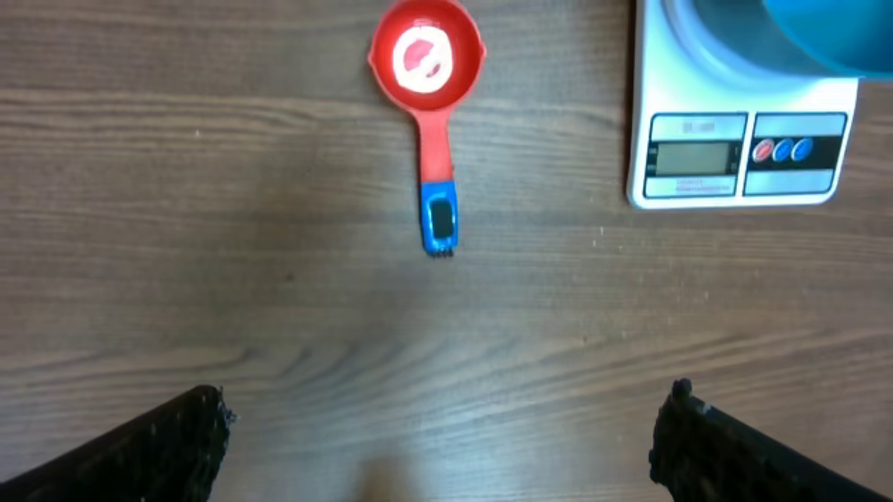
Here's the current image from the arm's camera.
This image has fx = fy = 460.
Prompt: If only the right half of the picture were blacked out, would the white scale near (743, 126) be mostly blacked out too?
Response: yes

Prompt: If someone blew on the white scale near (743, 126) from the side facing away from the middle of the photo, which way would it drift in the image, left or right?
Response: left

